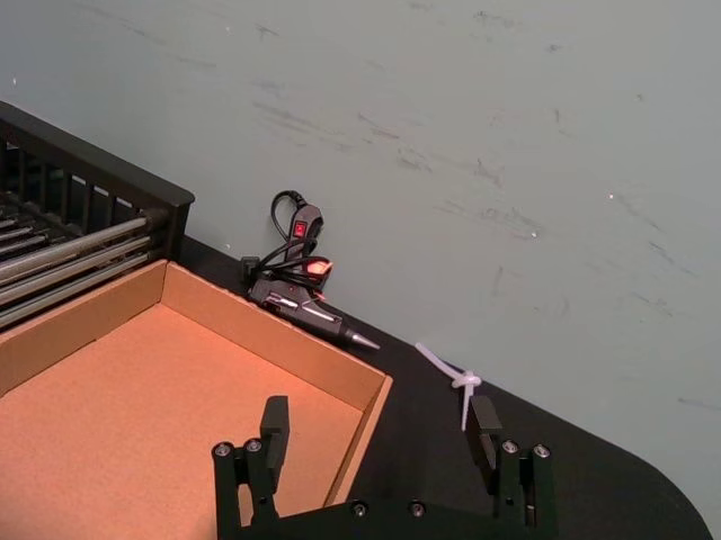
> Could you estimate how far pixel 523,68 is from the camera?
32.7 cm, roughly.
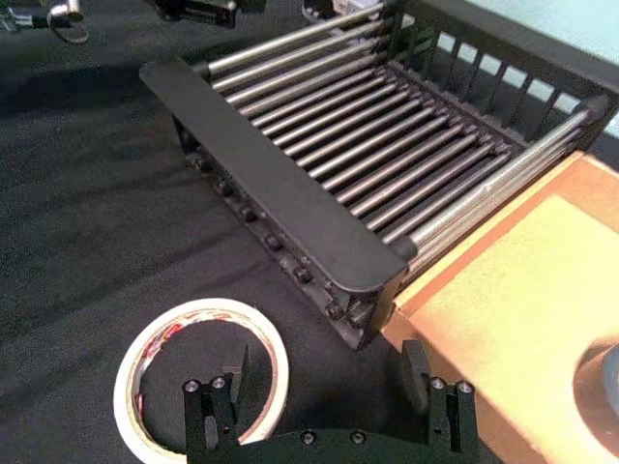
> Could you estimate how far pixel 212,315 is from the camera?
23.4 cm, roughly.
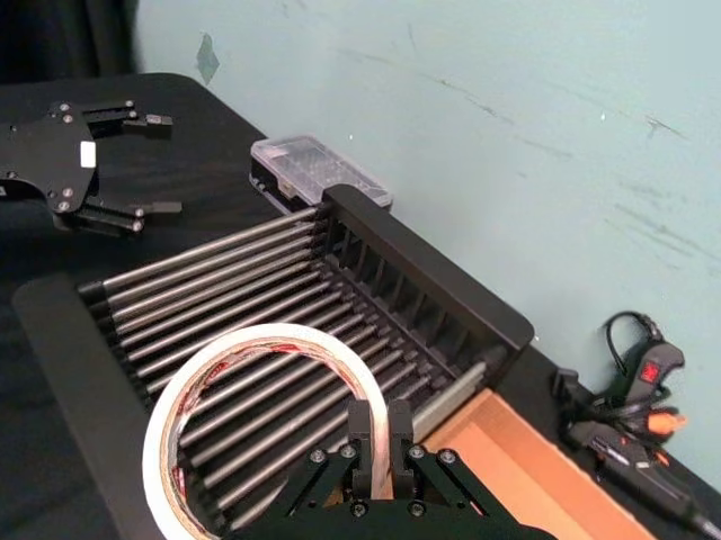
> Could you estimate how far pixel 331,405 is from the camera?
33.0 cm, roughly.
